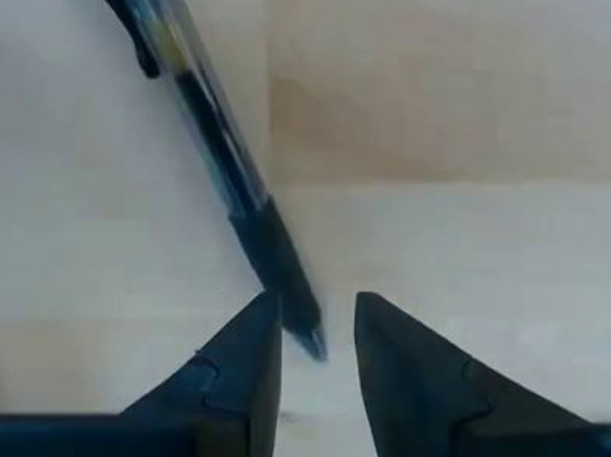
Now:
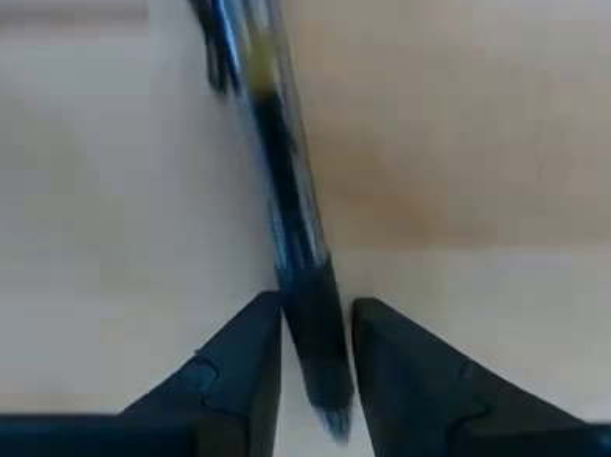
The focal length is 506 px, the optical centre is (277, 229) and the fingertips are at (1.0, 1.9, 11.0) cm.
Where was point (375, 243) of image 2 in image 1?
[335, 177]
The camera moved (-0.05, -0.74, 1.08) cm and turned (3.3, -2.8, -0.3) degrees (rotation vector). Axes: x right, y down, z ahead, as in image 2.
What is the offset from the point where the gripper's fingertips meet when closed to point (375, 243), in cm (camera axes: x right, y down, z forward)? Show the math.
In image 1: (335, 177)
Lens distortion: small
Without the rotation = (335, 177) rotated by (-3.3, 2.8, 0.3) degrees = (360, 206)
Shift in y = 206 - 243 = -37 px
Pixels from centre = 206 - 229 = -23 px
Depth = (focal length * move down - pixels from centre * move ahead) / shift = (506 * (-0.74) - (-23) * 1.08) / (-37) = (-374.44 - (-24.84)) / (-37) = -349.6 / (-37) = 9.4 cm
Right of the camera = (x - centre x) * depth / focal length = (375 - 277) * 9.4 / 506 = 1.8 cm
Down from the camera = (y - centre y) * depth / focal length = (243 - 229) * 9.4 / 506 = 0.3 cm
Offset = (right, down, depth) - fingertips = (1.8, 0.3, 9.4) - (1.0, 1.9, 11.0) = (0.8, -1.6, -1.6) cm
Would the fingertips close on that exact spot? no
